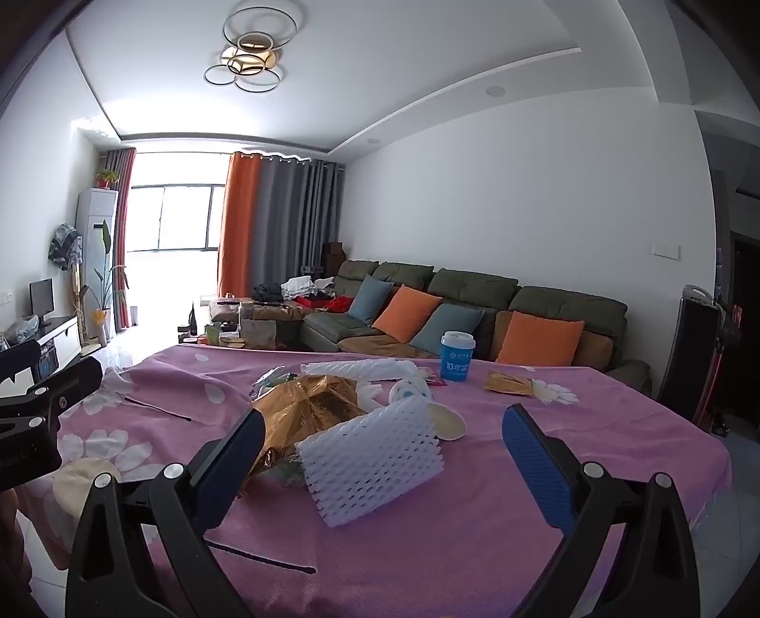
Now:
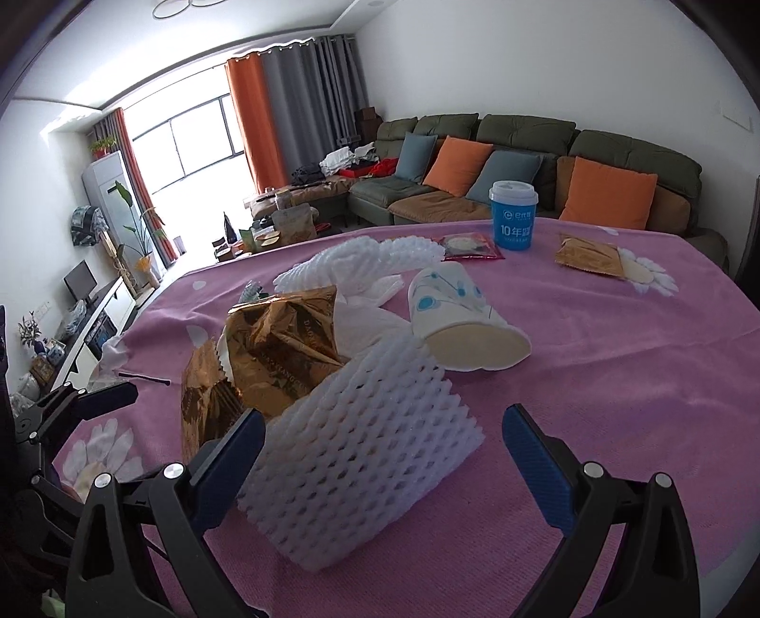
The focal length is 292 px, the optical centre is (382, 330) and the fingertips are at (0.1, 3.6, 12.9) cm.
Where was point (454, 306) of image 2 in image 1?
[426, 397]
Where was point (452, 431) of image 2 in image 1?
[429, 459]
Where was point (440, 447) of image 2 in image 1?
[421, 466]
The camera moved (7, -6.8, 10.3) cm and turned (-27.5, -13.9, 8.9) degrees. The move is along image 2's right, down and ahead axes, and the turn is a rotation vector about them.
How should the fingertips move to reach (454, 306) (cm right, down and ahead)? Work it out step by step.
Same point in image 1: (426, 397)
Lens distortion: small
Corrected for the turn = (426, 397) rotated by (27.5, 13.9, -8.9) degrees = (504, 239)
Shift in y = 239 - 306 = -67 px
Pixels from centre = 239 - 330 = -91 px
Depth = (focal length · move down - pixels from centre · move ahead) / shift = (292 · (-6.8) - (-91) · 10.3) / (-67) = (-1985.6 - (-937.3)) / (-67) = -1048.3 / (-67) = 15.6 cm
Right of the camera = (x - centre x) · depth / focal length = (454 - 382) · 15.6 / 292 = 3.8 cm
Down from the camera = (y - centre y) · depth / focal length = (306 - 330) · 15.6 / 292 = -1.3 cm
Offset = (right, down, depth) - fingertips = (3.8, -1.3, 15.6) - (0.1, 3.6, 12.9) = (3.7, -4.9, 2.7) cm
Between the fingers? no
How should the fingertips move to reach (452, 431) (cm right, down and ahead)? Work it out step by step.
Same point in image 1: (429, 459)
Lens distortion: small
Corrected for the turn = (429, 459) rotated by (27.5, 13.9, -8.9) degrees = (509, 301)
Shift in y = 301 - 431 = -130 px
Pixels from centre = 301 - 330 = -29 px
Depth = (focal length · move down - pixels from centre · move ahead) / shift = (292 · (-6.8) - (-29) · 10.3) / (-130) = (-1985.6 - (-298.7)) / (-130) = -1686.9 / (-130) = 13.0 cm
Right of the camera ≈ 3.3 cm
Down from the camera ≈ 4.8 cm
Offset = (right, down, depth) - fingertips = (3.3, 4.8, 13.0) - (0.1, 3.6, 12.9) = (3.2, 1.2, 0.1) cm
Between the fingers? maybe
